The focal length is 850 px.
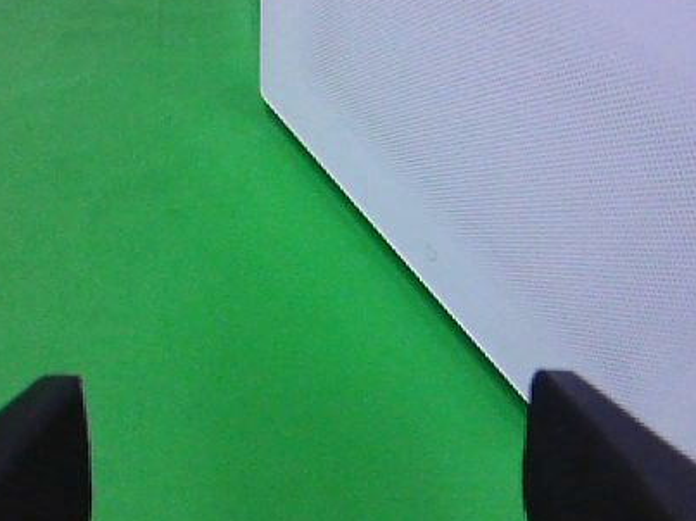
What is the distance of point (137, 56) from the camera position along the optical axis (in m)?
0.569

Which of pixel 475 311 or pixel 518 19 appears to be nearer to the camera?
pixel 518 19

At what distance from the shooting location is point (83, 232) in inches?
18.53

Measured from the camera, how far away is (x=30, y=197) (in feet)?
1.596

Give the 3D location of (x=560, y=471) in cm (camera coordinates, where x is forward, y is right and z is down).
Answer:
(11.0, 2.6, 2.6)

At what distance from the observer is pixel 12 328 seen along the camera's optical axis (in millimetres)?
429

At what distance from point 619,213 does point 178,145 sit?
298 millimetres

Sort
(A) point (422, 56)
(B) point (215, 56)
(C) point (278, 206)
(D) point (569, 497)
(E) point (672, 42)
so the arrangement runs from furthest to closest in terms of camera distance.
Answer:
(B) point (215, 56) > (C) point (278, 206) > (A) point (422, 56) > (E) point (672, 42) > (D) point (569, 497)

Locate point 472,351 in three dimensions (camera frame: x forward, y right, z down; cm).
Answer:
(42.8, 6.1, 4.5)

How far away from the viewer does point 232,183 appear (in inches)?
19.53

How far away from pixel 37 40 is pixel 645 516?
1.892ft

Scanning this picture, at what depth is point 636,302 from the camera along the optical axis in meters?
0.309

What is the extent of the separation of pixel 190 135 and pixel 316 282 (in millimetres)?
139

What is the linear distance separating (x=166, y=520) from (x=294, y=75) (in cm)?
24.5

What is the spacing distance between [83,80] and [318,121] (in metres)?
0.182

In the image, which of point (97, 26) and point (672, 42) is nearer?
point (672, 42)

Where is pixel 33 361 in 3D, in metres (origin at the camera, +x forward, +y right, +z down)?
(0.418, -0.155, 0.050)

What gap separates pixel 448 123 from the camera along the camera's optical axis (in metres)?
0.365

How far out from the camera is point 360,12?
0.389m

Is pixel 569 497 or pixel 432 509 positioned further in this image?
pixel 432 509

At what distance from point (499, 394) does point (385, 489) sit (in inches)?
2.89

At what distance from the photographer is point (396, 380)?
1.366 feet

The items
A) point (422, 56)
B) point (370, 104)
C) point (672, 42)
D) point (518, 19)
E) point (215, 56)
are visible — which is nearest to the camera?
point (672, 42)
